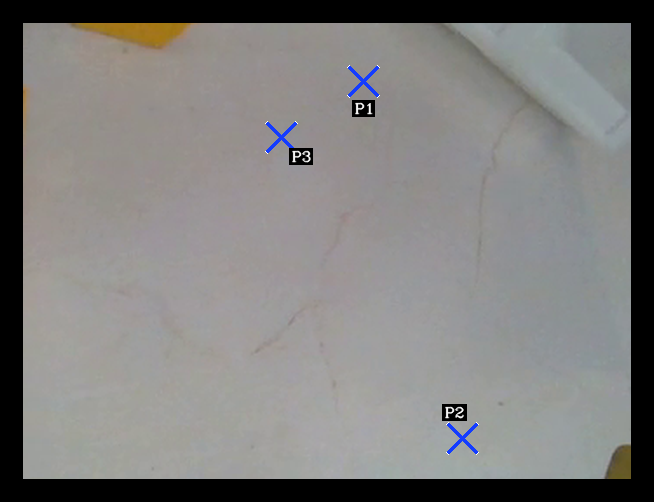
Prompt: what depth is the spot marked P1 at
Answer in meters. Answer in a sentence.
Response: I'd estimate 0.352 m.

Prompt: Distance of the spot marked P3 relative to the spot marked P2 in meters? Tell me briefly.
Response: Around 0.177 m.

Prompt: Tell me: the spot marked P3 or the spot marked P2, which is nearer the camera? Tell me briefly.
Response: Should be the spot marked P3.

